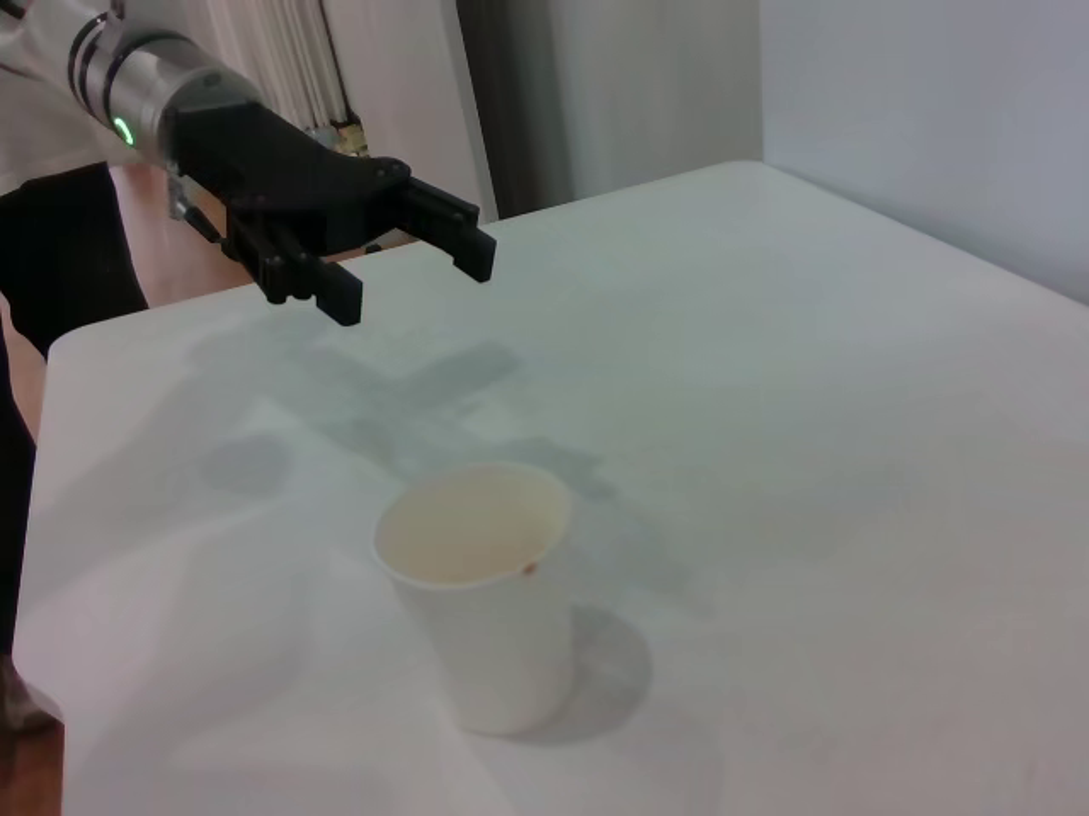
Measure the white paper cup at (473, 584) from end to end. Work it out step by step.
Real size ~ 10.1 cm
Edge pixels: (472, 466), (475, 731)
Size in the image = sqrt((475 - 472)**2 + (731 - 466)**2) = 265 px
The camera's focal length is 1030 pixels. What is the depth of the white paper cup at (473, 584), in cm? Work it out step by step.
Depth = focal length * real size / size in the image = 1030 * 10.1 / 265 = 39.3 cm
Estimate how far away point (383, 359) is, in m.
0.688
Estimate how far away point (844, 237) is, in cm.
78.0
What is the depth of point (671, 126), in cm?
143.5
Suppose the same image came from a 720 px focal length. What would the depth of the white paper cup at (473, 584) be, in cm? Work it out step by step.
Depth = focal length * real size / size in the image = 720 * 10.1 / 265 = 27.4 cm
